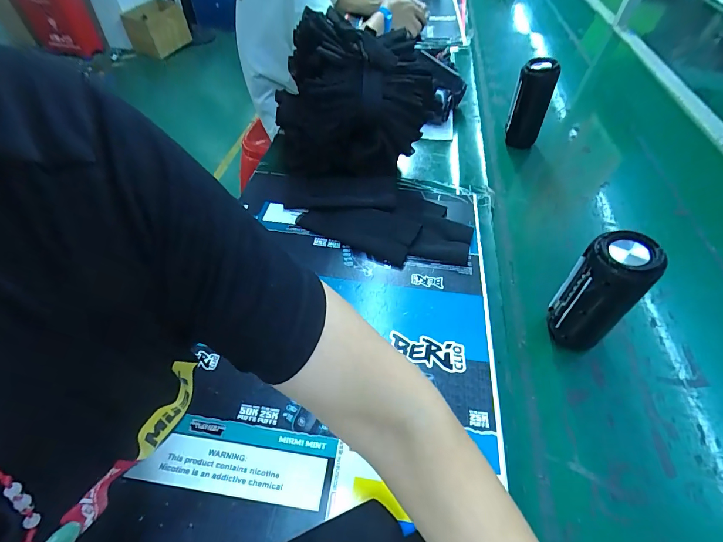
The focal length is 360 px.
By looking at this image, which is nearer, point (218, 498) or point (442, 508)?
point (442, 508)

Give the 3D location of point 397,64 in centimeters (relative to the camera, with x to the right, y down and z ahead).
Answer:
(4.8, -27.4, 47.8)

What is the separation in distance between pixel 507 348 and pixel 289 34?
2.430ft

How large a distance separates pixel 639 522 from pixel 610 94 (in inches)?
55.35

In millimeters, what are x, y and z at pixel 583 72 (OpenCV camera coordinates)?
(728, -653, 1187)

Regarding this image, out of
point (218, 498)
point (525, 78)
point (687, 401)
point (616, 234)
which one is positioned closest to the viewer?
point (218, 498)

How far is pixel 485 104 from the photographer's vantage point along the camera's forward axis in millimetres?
765

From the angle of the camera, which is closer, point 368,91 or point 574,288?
point 574,288

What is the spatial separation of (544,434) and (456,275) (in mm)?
205

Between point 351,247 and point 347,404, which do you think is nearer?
point 347,404

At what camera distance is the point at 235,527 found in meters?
0.30

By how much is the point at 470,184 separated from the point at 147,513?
57.9 centimetres

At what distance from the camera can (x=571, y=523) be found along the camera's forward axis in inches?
12.47

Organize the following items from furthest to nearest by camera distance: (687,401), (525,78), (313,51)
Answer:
(525,78) → (313,51) → (687,401)

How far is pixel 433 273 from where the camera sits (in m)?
0.48

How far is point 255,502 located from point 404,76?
514mm

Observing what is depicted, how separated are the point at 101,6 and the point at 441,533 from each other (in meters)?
2.52

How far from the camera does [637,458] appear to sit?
0.35m

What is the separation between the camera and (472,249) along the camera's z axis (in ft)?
1.65

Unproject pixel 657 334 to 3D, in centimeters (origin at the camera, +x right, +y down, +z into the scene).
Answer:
(35.9, 7.7, 43.8)

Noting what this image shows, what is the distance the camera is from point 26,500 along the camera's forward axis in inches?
5.87

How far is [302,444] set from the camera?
0.34 meters

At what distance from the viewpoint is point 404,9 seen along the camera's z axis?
0.82 metres
